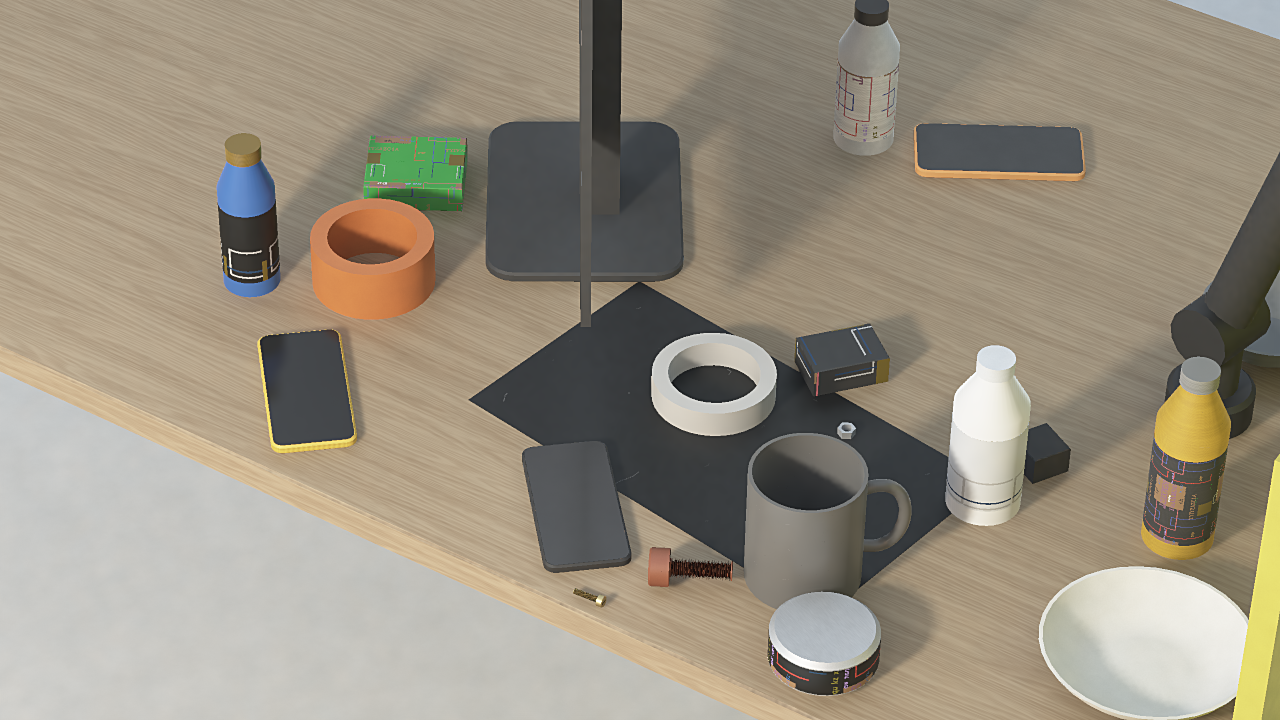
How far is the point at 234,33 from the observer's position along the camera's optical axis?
3.473 m

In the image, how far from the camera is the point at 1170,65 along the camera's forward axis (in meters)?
3.453

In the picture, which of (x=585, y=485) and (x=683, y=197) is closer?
(x=585, y=485)

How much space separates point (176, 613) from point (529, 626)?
0.370 meters

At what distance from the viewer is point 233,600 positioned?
394.4cm

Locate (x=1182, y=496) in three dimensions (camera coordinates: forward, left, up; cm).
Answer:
(290.1, -41.9, -10.6)

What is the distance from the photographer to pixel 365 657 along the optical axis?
388.2 cm

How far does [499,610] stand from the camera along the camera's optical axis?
3.938 meters

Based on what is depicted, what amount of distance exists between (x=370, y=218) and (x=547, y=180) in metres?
0.178

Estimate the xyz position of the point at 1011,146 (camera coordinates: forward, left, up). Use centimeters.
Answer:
(334.1, -33.1, 19.0)

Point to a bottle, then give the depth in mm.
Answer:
(988, 441), 2913 mm

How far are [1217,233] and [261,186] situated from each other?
0.830 meters

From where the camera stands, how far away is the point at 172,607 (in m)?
3.935

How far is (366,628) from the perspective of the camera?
12.843 ft

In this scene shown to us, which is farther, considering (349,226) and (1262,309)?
(349,226)

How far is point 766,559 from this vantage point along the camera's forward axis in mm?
2869

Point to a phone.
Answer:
(999, 152)

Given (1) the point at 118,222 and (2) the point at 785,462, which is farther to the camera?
(1) the point at 118,222

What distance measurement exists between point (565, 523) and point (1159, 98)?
2.600 ft
